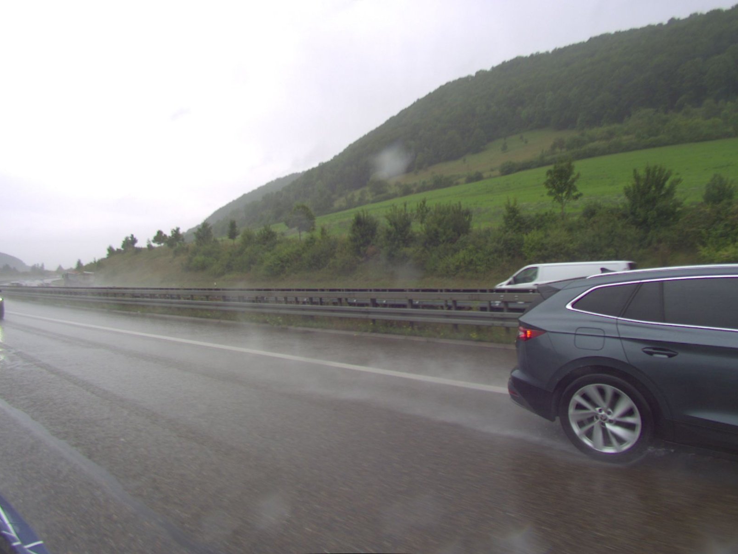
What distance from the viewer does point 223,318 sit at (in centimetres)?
1783

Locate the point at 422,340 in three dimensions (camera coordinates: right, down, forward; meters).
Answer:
(1.33, 1.53, 11.45)

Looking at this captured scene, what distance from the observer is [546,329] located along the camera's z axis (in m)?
4.15

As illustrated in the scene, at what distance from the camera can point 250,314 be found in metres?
17.2

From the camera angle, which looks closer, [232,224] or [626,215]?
[626,215]

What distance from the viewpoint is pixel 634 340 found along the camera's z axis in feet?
12.2

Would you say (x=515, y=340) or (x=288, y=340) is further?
(x=288, y=340)

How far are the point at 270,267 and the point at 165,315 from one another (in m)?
33.7

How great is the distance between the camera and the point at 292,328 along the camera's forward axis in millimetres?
14837

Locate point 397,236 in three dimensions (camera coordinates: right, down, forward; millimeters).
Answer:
(2697, -3793, 43730)

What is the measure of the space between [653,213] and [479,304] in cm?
2434

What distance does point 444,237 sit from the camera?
134 feet

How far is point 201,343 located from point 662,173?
32.0 meters

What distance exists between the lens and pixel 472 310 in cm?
1284

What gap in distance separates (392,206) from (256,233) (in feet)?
89.0

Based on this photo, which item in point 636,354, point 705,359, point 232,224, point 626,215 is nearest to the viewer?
point 705,359

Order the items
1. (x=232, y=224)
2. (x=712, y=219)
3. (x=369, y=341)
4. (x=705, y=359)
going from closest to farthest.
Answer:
(x=705, y=359) < (x=369, y=341) < (x=712, y=219) < (x=232, y=224)

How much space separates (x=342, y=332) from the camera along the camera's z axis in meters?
13.4

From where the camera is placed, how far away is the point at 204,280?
6655 centimetres

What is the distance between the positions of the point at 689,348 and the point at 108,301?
1129 inches

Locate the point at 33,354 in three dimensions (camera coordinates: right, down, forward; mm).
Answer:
(-7175, 1615, 9708)

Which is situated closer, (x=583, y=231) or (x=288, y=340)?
(x=288, y=340)

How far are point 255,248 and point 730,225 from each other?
168 feet
